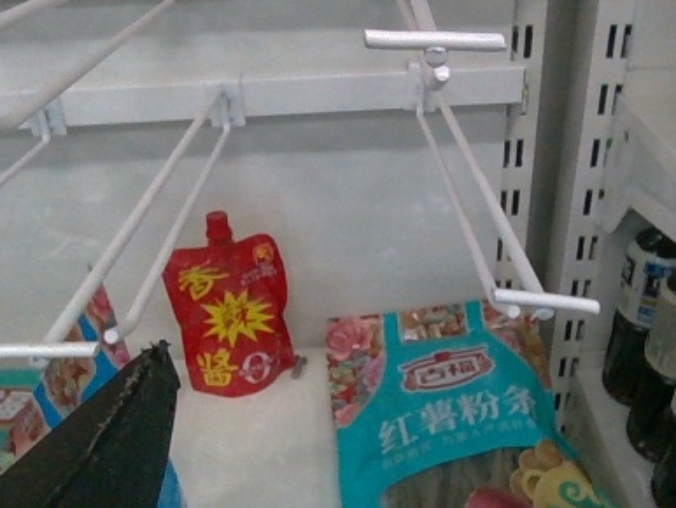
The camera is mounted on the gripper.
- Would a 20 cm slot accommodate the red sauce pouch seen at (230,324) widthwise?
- Yes.
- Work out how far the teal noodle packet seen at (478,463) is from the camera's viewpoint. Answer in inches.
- 19.4 in.
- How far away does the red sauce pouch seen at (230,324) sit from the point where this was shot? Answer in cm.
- 59.1 cm.
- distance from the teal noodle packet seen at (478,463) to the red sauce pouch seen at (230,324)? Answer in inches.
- 9.3 in.
